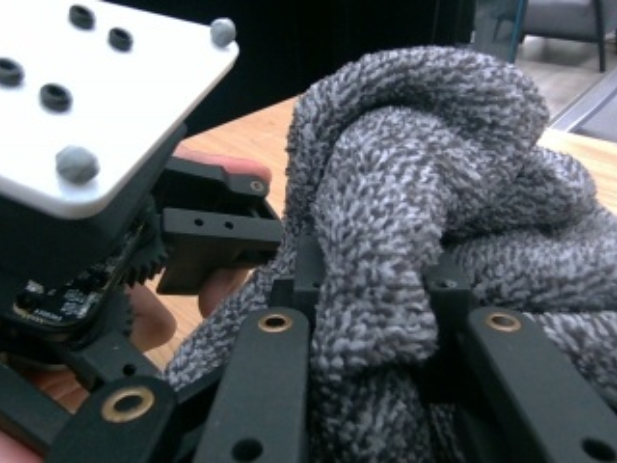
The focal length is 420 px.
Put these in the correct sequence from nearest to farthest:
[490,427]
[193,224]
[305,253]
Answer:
[490,427]
[305,253]
[193,224]

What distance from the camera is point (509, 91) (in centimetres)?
7.9

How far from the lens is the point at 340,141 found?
87mm

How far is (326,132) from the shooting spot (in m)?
0.090

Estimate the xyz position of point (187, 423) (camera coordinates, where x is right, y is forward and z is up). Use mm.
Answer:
(-18, 65, -29)

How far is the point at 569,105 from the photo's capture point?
6.436ft

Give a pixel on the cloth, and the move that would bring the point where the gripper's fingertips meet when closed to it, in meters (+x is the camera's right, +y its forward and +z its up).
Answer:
(423, 174), offset (0.006, -0.037, 0.017)

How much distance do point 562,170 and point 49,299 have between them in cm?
11.6

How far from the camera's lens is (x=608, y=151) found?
428 millimetres

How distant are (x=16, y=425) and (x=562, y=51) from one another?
139.05 inches

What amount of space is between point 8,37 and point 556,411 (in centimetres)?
9.7

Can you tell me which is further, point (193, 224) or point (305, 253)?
point (193, 224)

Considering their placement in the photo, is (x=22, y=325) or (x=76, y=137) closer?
(x=76, y=137)

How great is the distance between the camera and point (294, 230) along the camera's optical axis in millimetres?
104

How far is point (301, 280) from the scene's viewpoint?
0.081 m

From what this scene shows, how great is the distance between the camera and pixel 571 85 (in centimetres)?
224.2

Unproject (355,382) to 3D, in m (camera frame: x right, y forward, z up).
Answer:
(0.008, 0.067, -0.024)

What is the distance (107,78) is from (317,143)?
4.2cm
